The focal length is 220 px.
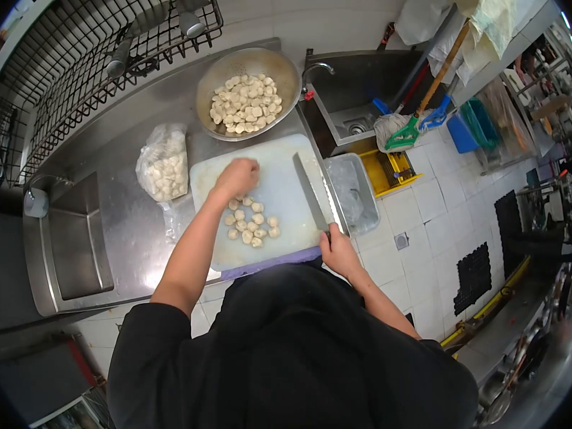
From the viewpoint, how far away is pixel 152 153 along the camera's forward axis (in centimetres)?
55.1

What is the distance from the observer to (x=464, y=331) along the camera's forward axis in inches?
47.08

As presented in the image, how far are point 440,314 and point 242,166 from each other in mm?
1939

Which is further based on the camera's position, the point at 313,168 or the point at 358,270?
the point at 313,168

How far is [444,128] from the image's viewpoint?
5.184 ft

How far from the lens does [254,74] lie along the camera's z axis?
0.637 metres

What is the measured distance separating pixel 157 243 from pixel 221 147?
15.34 inches

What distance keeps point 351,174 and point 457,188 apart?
1291mm

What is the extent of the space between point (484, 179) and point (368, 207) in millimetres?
1634

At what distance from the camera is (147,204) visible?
2.134 feet

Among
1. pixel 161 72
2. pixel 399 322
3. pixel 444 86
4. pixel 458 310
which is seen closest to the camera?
pixel 399 322

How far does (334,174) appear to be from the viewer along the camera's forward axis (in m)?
1.054

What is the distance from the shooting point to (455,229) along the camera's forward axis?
58.62 inches

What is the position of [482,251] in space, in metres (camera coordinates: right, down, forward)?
(1.875, 0.372, 1.447)

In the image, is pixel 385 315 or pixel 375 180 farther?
pixel 375 180

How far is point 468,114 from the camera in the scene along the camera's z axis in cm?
125.7

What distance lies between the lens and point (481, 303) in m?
1.345

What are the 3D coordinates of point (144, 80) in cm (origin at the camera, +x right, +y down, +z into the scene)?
(-47.1, -43.7, 51.1)

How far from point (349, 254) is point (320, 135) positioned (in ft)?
2.471

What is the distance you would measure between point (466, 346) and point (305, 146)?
172.4 cm

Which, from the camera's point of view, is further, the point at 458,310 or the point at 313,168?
the point at 458,310

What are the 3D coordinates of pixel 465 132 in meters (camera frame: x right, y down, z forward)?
(1.593, -0.706, 1.357)

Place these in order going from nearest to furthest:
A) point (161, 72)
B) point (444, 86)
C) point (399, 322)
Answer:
point (399, 322), point (161, 72), point (444, 86)
